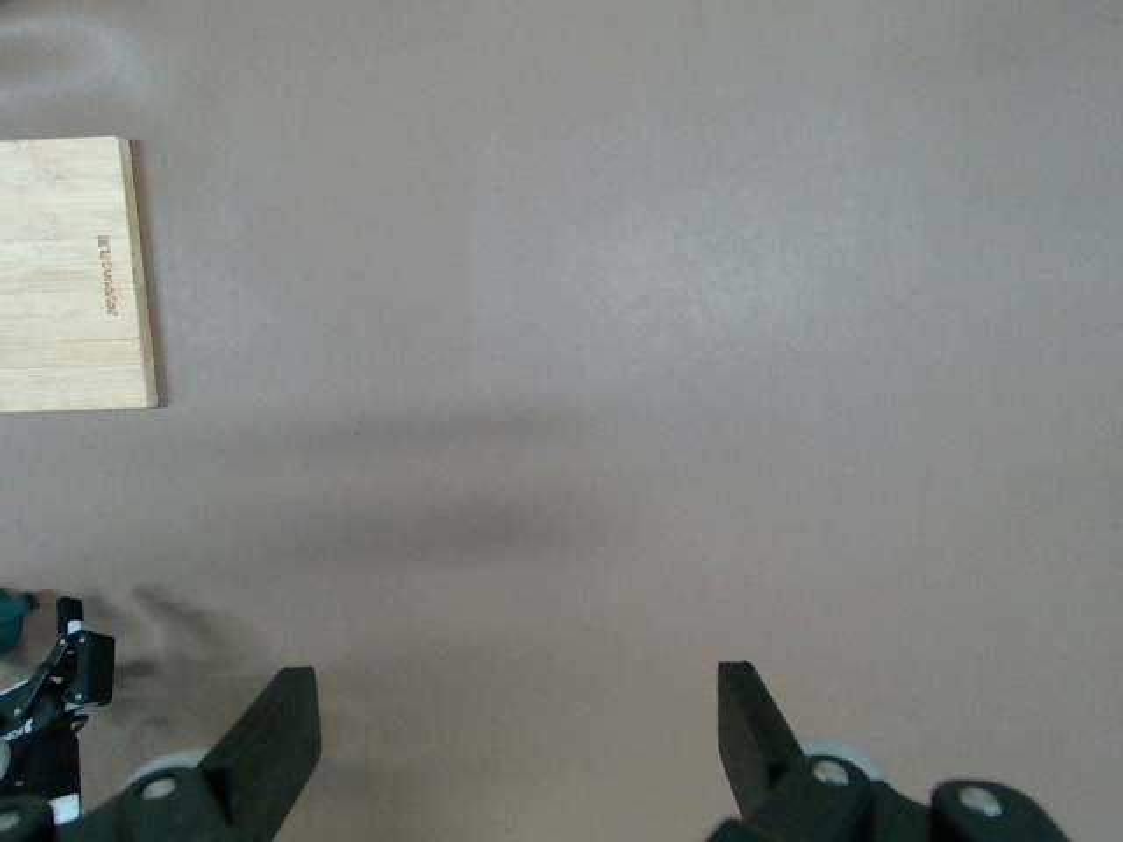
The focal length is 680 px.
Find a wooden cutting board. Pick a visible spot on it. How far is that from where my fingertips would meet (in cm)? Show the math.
Where the fingertips would meet: at (521, 671), depth ≈ 16.4 cm
Wooden cutting board: at (76, 341), depth ≈ 60.4 cm
Ahead = object depth - fingertip depth = 60.4 - 16.4 = 44.0 cm
Right of the fingertips ≈ -42.9 cm
Down from the fingertips ≈ -13.4 cm
Straight-line distance = sqrt(ahead^2 + right^2 + down^2) = sqrt(44.0^2 + (-42.9)^2 + (-13.4)^2) = 62.9 cm
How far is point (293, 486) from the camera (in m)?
0.633
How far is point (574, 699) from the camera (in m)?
0.647
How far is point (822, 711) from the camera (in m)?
0.638
